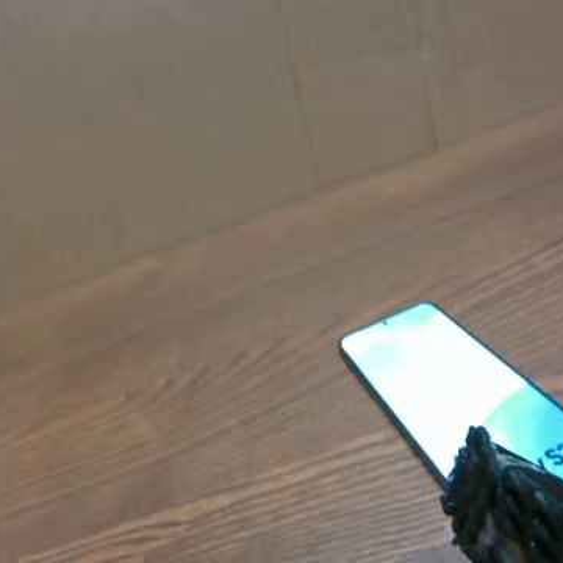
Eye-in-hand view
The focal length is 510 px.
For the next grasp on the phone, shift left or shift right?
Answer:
Right, judging by the image.
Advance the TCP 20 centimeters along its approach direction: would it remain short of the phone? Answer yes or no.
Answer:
No.
